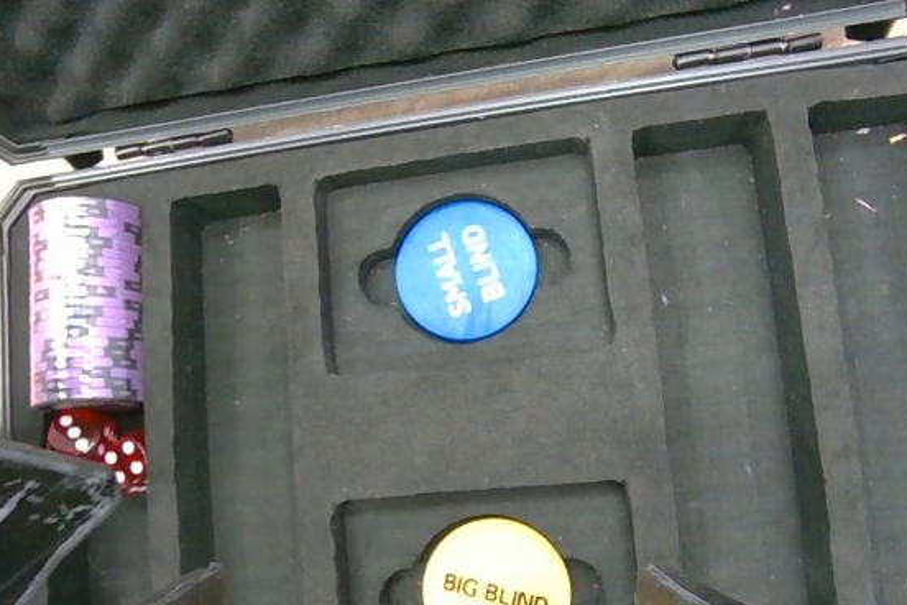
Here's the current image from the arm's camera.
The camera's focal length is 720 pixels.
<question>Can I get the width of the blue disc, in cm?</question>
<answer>4.9</answer>
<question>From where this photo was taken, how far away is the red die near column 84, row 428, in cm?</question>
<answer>24.4</answer>
